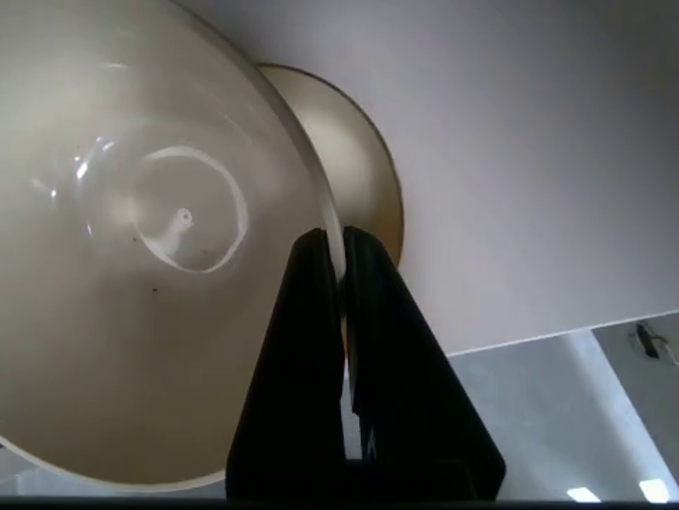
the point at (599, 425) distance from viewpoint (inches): 21.8
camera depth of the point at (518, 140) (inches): 8.2
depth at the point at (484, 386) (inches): 23.1
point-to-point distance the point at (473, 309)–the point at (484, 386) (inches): 16.6
